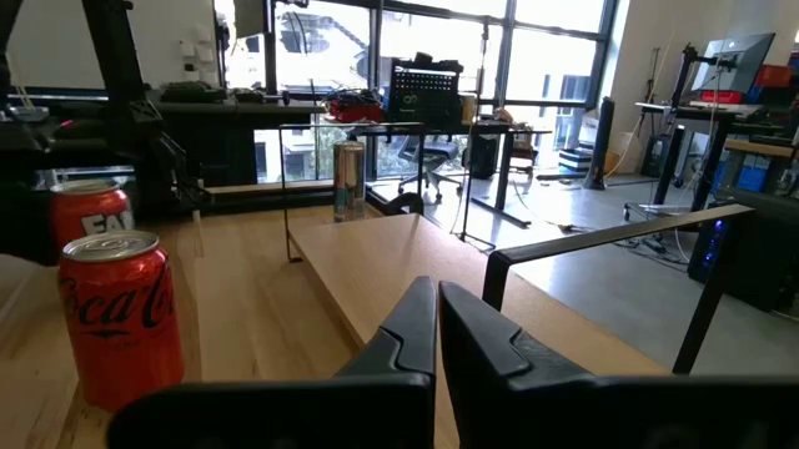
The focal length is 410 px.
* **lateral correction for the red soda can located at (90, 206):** left
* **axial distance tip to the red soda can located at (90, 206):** 27 centimetres
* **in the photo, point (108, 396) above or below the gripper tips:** below
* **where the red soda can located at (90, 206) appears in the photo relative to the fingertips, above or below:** above
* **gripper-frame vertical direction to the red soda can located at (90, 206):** down
